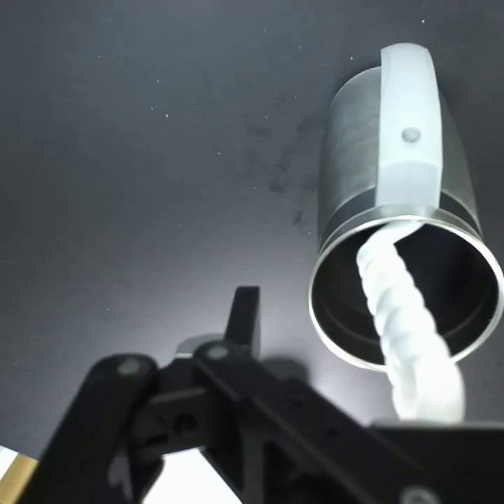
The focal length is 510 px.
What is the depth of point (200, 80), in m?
0.420
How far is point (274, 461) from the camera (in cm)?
9.9
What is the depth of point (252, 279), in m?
0.521
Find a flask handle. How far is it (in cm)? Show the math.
Location: (411, 116)
Edges: (379, 126), (442, 128)
Apparent size = sqrt((442 - 379)**2 + (128 - 126)**2) = 63 px
Real size ~ 2.6 cm
Depth = focal length * real size / apparent size = 510 * 2.6 / 63 = 21.0 cm
